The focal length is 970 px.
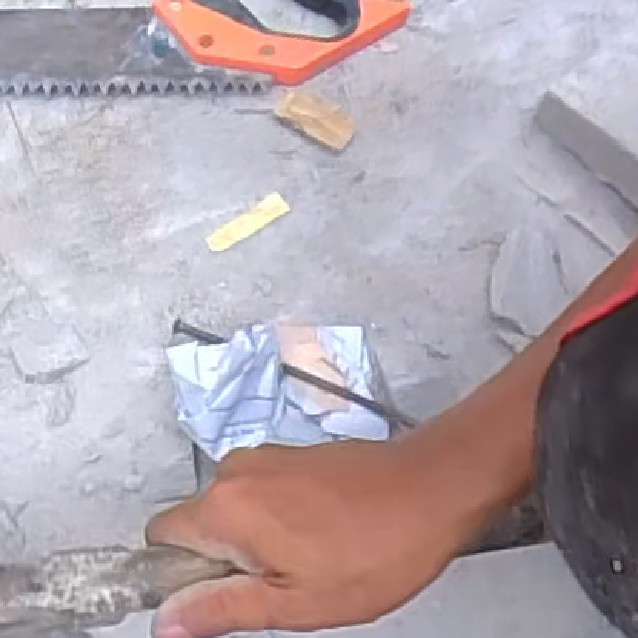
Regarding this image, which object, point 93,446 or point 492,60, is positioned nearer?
point 93,446

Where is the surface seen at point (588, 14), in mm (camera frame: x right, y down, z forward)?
(188, -217, 714)

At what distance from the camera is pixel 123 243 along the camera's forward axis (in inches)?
24.21

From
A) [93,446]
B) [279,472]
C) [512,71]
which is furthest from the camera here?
[512,71]

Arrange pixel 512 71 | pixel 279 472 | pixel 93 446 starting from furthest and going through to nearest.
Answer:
1. pixel 512 71
2. pixel 93 446
3. pixel 279 472

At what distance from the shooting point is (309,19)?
27.17 inches

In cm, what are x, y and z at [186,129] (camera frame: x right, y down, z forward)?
(-8.9, -12.8, 64.4)

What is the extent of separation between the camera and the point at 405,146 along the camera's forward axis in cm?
65.6

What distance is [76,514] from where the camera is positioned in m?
0.555

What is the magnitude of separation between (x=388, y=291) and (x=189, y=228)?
0.433 feet

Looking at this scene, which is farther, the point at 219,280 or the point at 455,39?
the point at 455,39

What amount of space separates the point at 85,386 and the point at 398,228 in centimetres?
22.2

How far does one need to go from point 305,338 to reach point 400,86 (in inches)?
7.84

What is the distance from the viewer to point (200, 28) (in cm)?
64.9

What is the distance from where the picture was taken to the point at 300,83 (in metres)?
0.657

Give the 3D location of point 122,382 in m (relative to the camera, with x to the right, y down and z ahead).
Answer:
(-0.120, 0.038, 0.586)

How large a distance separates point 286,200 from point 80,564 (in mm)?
307

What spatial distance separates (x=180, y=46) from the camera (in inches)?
25.69

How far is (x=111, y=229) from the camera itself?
2.025 ft

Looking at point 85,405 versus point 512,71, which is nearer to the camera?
point 85,405

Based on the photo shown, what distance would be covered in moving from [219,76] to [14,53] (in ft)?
0.473

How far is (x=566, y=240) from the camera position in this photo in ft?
2.108

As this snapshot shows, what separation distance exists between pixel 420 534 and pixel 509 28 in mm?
425
